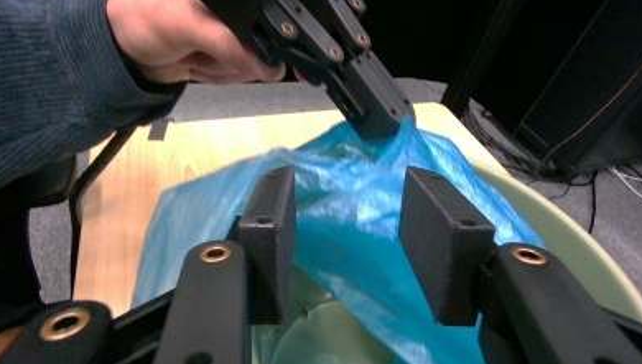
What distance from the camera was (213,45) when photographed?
171mm

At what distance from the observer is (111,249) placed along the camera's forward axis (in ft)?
1.235

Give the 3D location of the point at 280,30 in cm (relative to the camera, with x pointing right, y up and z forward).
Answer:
(-1.7, 6.3, 14.8)

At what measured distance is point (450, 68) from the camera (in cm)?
161.0

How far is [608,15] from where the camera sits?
1179 mm

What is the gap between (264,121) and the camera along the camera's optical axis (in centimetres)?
57.9

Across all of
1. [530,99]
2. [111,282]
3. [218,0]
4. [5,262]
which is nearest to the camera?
[218,0]

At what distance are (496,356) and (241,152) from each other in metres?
0.483

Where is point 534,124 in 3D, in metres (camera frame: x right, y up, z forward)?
(0.867, 0.235, 1.465)

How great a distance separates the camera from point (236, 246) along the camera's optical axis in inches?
2.76

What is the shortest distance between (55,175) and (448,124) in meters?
0.590

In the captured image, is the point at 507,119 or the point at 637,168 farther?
the point at 637,168

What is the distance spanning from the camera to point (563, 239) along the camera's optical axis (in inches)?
8.93

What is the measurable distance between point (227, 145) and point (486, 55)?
1.273 meters

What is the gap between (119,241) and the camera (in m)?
0.385

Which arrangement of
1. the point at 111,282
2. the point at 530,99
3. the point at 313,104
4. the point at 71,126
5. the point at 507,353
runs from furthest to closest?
1. the point at 313,104
2. the point at 530,99
3. the point at 111,282
4. the point at 71,126
5. the point at 507,353

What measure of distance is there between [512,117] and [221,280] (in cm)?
171.4

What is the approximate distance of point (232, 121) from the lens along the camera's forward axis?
0.566m

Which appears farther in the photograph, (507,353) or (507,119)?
(507,119)

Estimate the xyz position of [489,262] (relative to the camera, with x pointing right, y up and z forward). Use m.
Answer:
(0.032, -0.016, 0.069)

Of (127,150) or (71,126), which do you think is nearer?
(71,126)

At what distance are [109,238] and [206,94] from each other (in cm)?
133.1

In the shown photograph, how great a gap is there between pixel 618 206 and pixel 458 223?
75.14 inches
